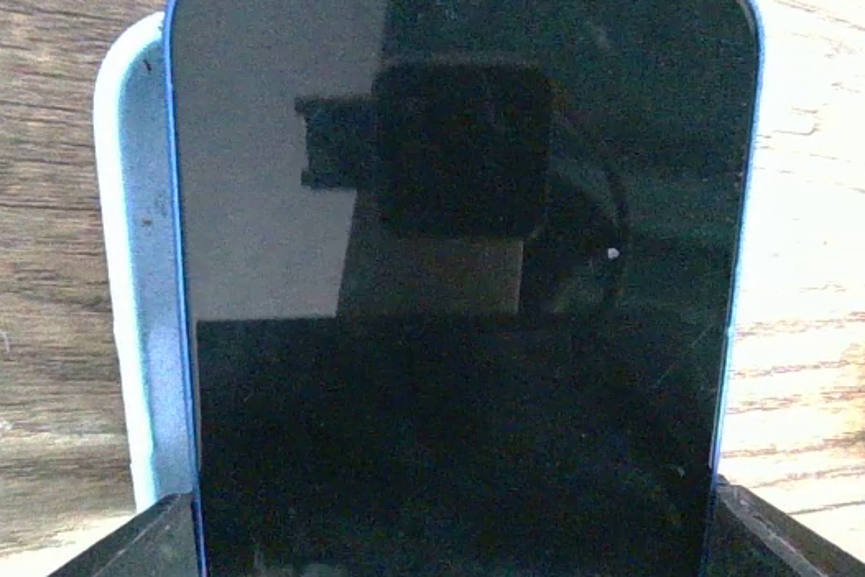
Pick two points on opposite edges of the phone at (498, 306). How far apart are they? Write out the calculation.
True size ~ 7.0 cm
Edge pixels: (183, 306), (730, 306)
Size in the image = 730 - 183 = 547 px
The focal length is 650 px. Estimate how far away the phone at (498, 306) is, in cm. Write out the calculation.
Distance from the camera = focal length * true size / size in the image = 650 * 7.0 / 547 = 8.3 cm
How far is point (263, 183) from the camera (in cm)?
7.8
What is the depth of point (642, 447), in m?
0.088
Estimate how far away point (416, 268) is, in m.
0.080
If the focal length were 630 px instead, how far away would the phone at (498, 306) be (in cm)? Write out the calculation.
Distance from the camera = focal length * true size / size in the image = 630 * 7.0 / 547 = 8.1 cm
